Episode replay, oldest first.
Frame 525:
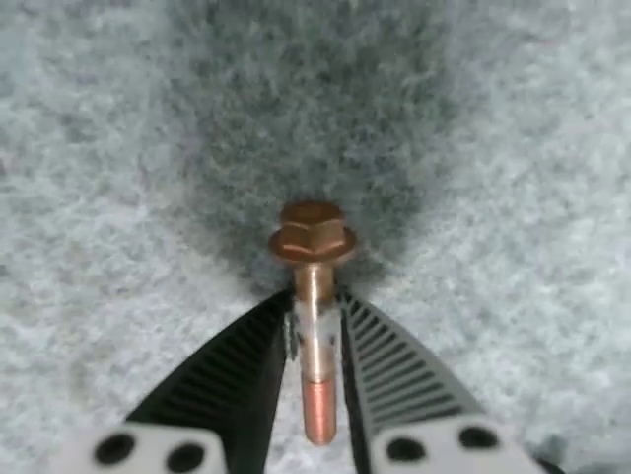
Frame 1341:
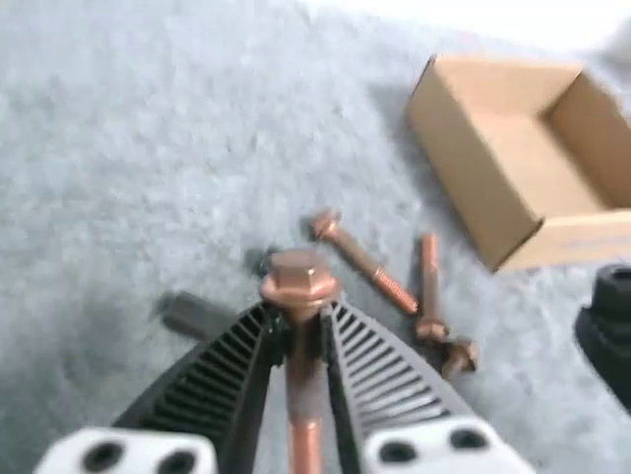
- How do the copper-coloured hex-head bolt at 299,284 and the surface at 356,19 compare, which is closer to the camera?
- The copper-coloured hex-head bolt at 299,284
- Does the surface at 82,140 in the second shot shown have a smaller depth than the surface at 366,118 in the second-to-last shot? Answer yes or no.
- No
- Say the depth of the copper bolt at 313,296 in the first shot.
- 10.6 centimeters
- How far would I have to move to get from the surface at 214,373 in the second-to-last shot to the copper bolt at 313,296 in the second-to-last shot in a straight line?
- 2.8 centimeters
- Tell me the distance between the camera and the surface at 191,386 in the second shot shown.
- 9.2 centimeters
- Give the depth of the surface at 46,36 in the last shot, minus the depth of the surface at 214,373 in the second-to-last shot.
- 21.0 centimeters
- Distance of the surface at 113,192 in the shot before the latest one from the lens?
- 10.0 centimeters
